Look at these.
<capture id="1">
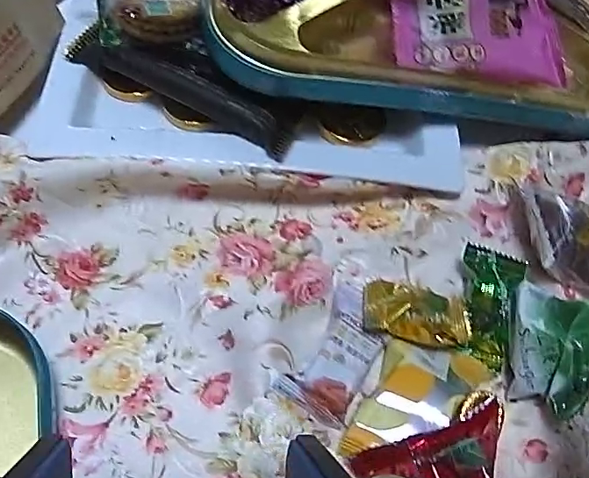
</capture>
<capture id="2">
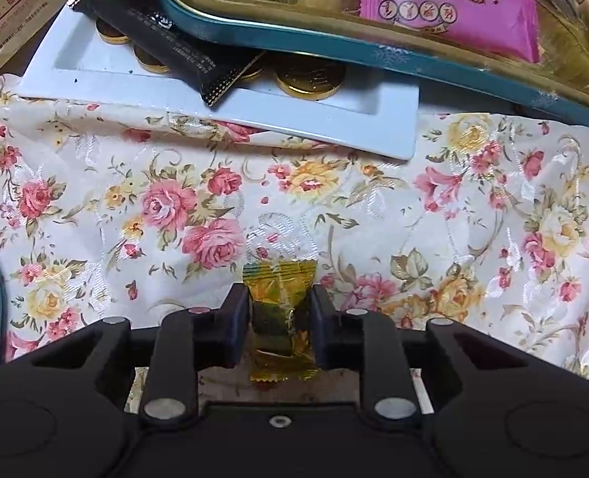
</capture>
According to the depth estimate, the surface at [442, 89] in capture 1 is 32.4 cm from the camera.
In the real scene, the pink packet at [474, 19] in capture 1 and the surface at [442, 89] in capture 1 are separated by 4.8 cm, point to point.
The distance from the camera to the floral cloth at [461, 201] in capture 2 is 18.3 cm.
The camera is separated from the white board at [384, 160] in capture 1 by 33.3 cm.
